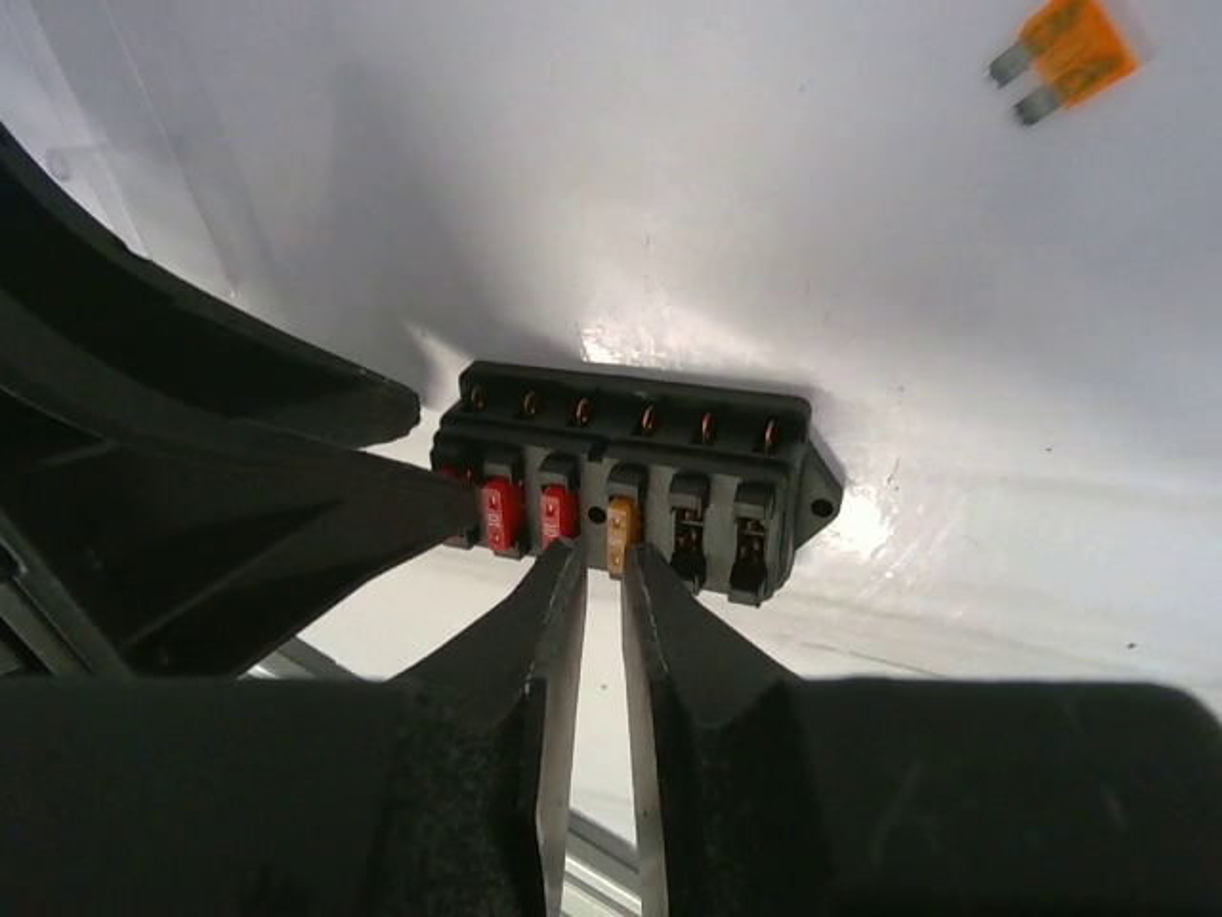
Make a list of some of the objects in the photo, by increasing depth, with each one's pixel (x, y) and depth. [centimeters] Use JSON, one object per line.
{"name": "black fuse box", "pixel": [728, 484], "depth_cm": 18.1}
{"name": "red blade fuse", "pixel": [558, 505], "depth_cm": 19.4}

